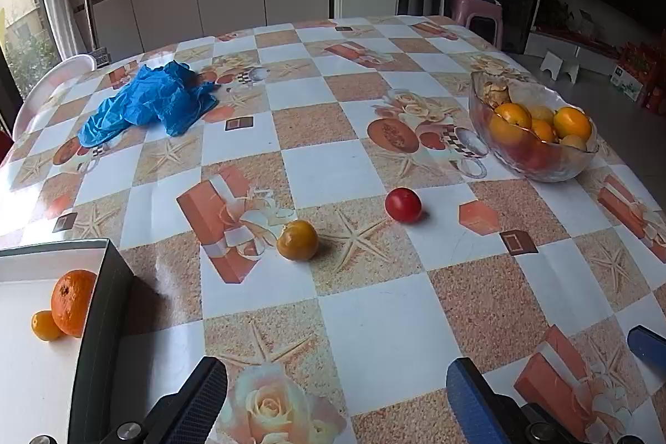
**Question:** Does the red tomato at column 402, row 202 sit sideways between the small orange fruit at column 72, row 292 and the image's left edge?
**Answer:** no

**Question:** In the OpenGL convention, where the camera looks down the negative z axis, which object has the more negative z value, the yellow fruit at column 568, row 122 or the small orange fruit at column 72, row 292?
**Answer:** the yellow fruit

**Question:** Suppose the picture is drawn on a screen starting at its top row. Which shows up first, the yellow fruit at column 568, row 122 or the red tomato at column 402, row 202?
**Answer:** the yellow fruit

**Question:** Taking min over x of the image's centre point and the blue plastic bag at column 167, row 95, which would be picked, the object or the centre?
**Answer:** the object

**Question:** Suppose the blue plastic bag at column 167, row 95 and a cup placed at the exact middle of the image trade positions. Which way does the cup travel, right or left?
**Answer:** left

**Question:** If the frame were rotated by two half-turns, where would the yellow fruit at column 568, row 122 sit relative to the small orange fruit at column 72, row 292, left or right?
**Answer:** right

